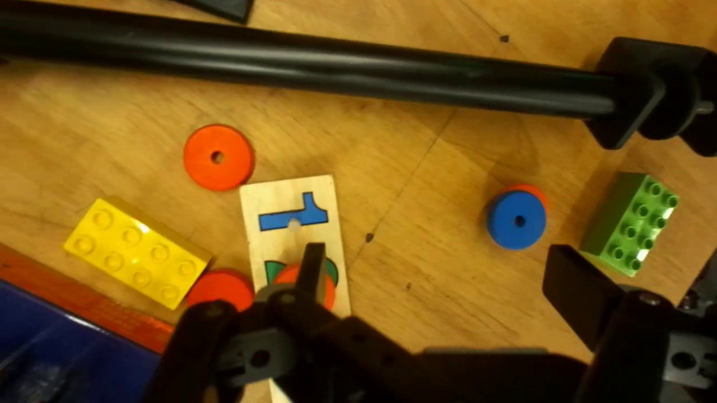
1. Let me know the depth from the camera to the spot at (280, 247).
0.231 meters
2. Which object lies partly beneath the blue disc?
An orange-red disc.
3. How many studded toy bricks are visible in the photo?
Two.
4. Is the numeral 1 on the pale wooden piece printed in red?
No, the numeral is blue.
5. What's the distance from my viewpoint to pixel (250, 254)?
0.229 meters
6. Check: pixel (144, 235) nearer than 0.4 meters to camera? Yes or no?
Yes
